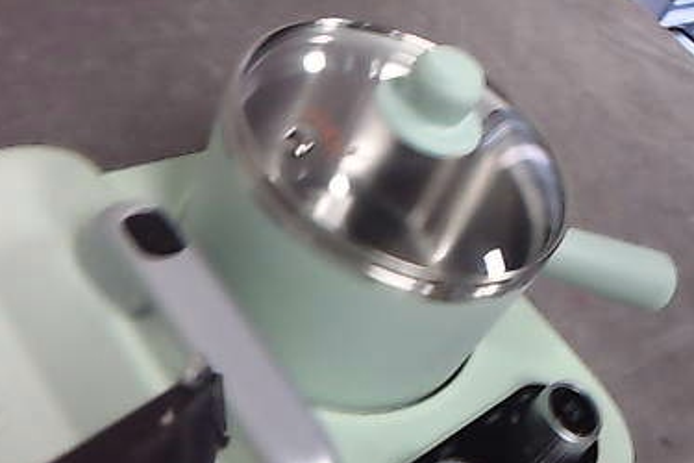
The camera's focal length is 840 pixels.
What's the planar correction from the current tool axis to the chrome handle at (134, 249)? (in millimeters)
Left 116 millimeters / down 48 millimeters
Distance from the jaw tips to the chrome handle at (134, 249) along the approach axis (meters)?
About 0.155 meters
